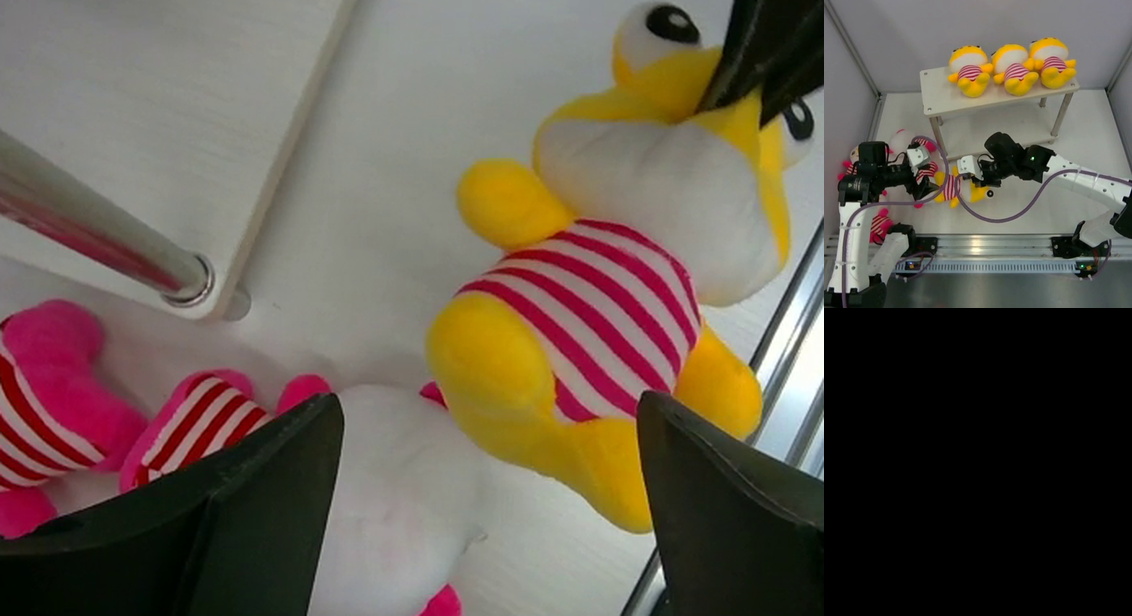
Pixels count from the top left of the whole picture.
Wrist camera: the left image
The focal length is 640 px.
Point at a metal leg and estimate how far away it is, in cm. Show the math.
Position in the image: (76, 213)
Opposite edges: (53, 239), (86, 187)
Apparent size = √((86 - 53)² + (239 - 187)²) = 62 px
Actual size ≈ 2.3 cm
Distance from the camera = focal length × actual size / apparent size = 640 × 2.3 / 62 = 23.7 cm
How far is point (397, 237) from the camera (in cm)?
40.7
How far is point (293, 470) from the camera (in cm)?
11.5
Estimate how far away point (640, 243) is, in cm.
21.8
